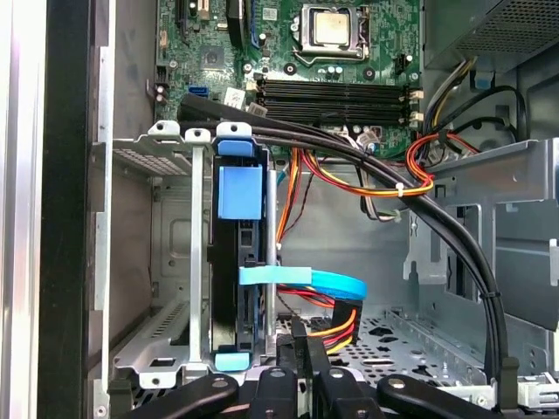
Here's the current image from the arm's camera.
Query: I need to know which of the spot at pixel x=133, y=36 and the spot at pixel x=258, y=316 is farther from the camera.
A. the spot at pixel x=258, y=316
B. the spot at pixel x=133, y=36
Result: B
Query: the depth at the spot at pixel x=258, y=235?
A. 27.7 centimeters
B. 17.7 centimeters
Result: B
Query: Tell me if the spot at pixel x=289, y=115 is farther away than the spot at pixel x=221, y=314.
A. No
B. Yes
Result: B
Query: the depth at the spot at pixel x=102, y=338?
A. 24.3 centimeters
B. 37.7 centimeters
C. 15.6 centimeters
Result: C
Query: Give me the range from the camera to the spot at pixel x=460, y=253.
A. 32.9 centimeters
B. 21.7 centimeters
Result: B
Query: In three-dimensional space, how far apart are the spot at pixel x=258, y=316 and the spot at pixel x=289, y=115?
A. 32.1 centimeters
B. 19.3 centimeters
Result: B
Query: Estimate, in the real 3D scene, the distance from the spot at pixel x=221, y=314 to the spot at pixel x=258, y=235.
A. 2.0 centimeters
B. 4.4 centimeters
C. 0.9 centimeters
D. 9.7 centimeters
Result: B
